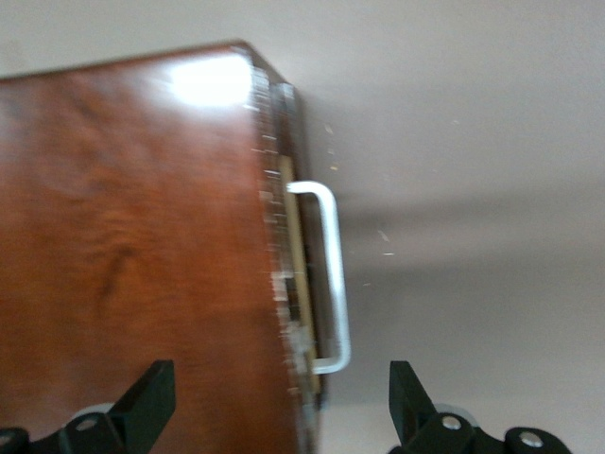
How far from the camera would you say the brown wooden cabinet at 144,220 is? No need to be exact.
237mm.

